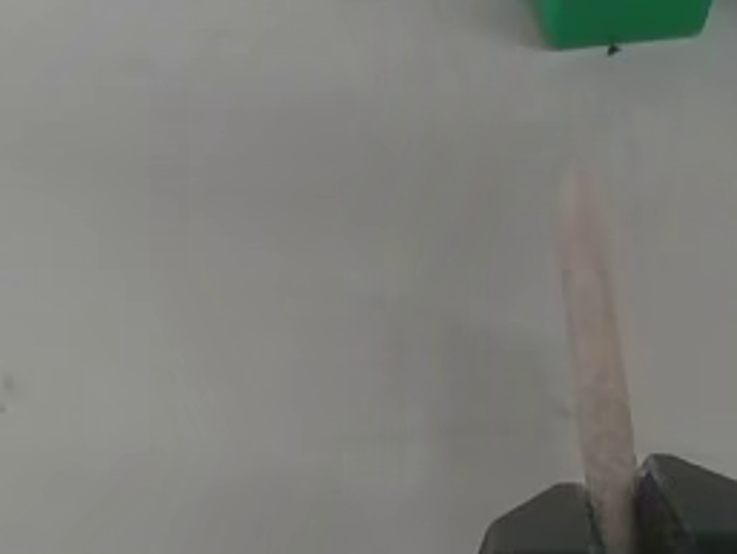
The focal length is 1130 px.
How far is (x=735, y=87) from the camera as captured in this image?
187 mm

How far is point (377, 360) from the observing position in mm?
154

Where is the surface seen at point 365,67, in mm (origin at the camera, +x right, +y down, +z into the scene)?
(0, -34, 190)

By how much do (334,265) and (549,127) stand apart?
43 mm

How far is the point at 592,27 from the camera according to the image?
18.6 cm

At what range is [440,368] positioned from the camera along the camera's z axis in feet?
0.500

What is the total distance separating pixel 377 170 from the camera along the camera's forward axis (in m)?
0.176

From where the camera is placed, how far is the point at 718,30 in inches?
7.67

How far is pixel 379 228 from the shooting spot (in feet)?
0.553

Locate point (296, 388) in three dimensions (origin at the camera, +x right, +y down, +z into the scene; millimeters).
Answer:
(-9, 15, 152)

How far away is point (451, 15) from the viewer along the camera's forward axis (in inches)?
7.76

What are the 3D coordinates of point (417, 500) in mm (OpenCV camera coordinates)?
(6, 28, 141)

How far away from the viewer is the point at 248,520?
14.1 cm
